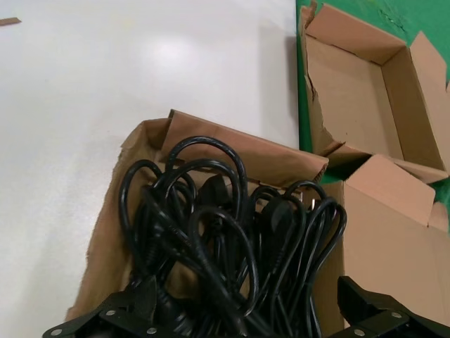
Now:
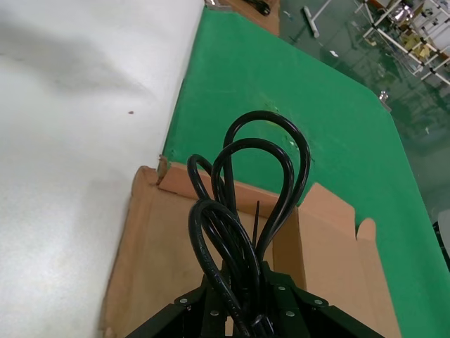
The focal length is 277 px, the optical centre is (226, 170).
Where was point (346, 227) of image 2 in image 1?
[440, 77]
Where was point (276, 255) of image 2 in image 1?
[390, 88]
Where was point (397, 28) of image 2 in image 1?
out of view
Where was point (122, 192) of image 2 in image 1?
[280, 36]
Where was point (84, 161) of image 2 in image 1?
[251, 14]
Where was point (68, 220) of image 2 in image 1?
[254, 48]
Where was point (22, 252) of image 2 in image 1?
[236, 62]
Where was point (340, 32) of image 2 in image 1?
out of view
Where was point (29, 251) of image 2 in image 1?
[239, 62]
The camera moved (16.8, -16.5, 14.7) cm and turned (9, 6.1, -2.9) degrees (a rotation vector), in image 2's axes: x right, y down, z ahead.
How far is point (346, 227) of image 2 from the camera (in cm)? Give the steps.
Match in image 1: (440, 77)
Lens distortion: small
Without the rotation = (440, 77) rotated by (-9, -6.1, 2.9) degrees = (393, 137)
Parallax in y = 137 - 227 = -90 px
Pixels from centre = 137 - 170 = -33 px
Depth = (focal length · move down - pixels from centre · move ahead) / parallax = (277 · (-16.5) - (-33) · 14.7) / (-90) = (-4570.5 - (-485.1)) / (-90) = -4085.4 / (-90) = 45.4 cm
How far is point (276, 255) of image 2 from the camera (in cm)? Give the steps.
Match in image 1: (390, 88)
Lens distortion: small
Without the rotation = (390, 88) rotated by (-9, -6.1, 2.9) degrees = (351, 144)
Parallax in y = 144 - 255 = -111 px
Pixels from centre = 144 - 170 = -26 px
Depth = (focal length · move down - pixels from centre · move ahead) / parallax = (277 · (-16.5) - (-26) · 14.7) / (-111) = (-4570.5 - (-382.2)) / (-111) = -4188.3 / (-111) = 37.7 cm
